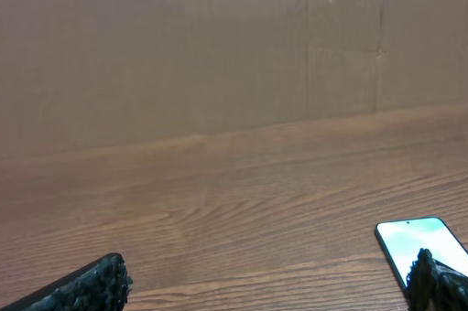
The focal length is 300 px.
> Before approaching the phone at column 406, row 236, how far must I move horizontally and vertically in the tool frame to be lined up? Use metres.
0.141 m right / 0.134 m down
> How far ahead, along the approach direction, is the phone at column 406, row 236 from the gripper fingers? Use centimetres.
approx. 17.9 cm
